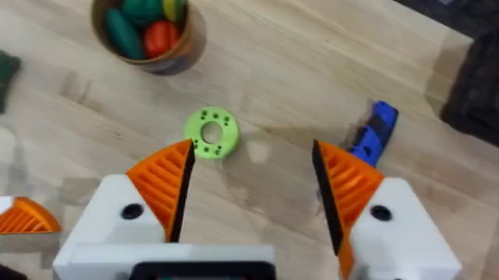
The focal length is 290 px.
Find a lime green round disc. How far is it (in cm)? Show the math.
Pixel: (214, 151)
Edge pixels: (199, 109), (226, 155)
Size in pixels = √((226 − 199)² + (155 − 109)²) = 53 px
True size ≈ 8.8 cm
Distance from the camera = focal length × true size ÷ size in pixels = 290 × 8.8 ÷ 53 = 48.2 cm
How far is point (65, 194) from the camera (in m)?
0.48
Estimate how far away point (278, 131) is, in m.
0.50
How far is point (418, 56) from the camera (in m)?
0.52
